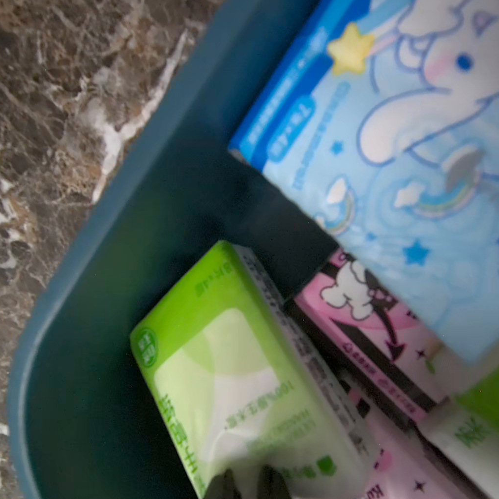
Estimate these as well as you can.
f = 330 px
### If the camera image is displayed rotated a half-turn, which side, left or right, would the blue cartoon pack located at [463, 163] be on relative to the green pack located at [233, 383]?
left

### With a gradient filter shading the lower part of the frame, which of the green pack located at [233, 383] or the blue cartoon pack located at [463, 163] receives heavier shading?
the green pack

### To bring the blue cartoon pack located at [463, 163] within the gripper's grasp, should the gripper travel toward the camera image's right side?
yes

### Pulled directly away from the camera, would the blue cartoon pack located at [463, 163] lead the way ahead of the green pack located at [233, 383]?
no

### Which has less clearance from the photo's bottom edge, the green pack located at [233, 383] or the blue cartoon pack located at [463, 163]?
the green pack

